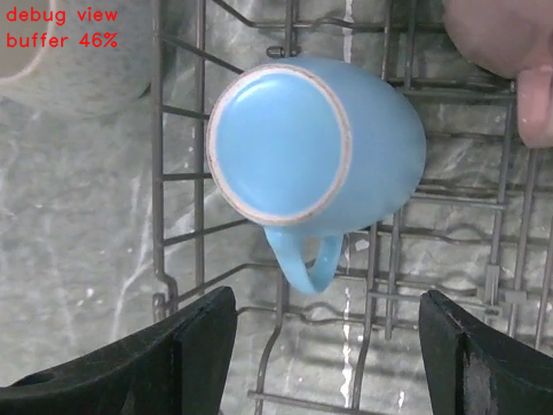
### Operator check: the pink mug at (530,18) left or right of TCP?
right

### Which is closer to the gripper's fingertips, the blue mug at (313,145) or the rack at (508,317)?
the blue mug

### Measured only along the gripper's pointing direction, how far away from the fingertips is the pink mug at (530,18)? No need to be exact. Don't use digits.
three inches

